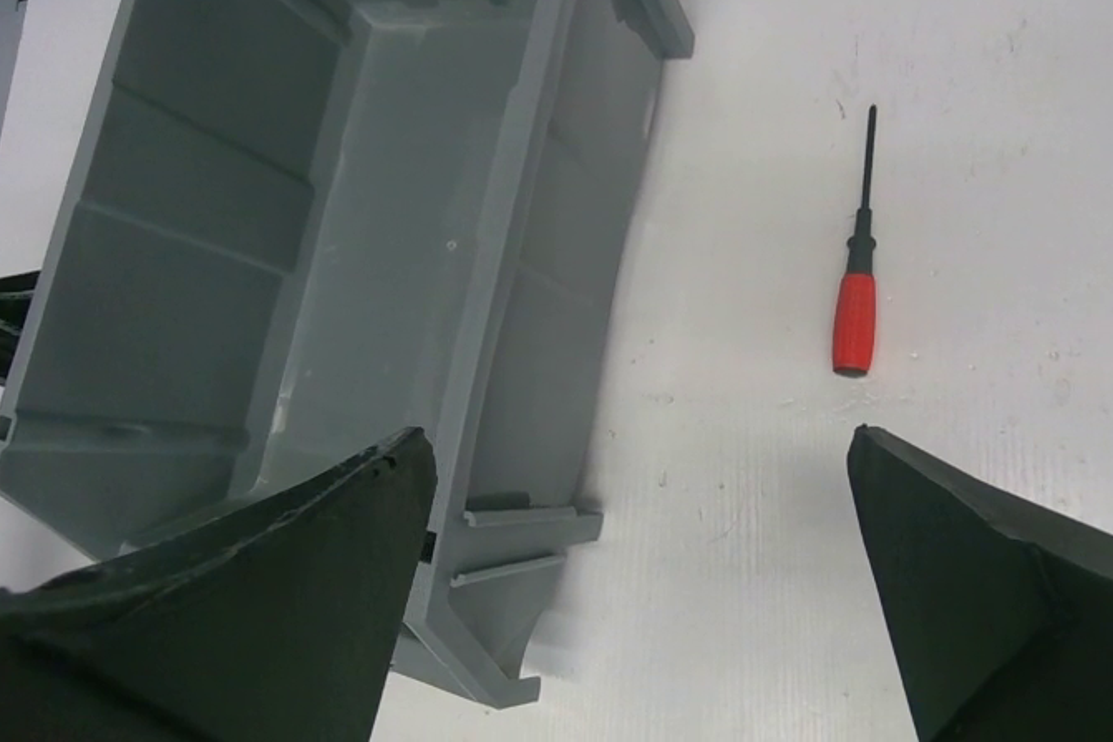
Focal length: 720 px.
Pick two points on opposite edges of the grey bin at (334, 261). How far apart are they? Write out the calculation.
Real span: about 30.7 cm
Edge pixels: (73, 174), (604, 334)
Span in the image = sqrt((604 - 73)^2 + (334 - 174)^2) = 555 px
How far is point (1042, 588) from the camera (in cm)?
7.7
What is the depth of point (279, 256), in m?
0.522
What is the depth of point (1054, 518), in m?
0.095
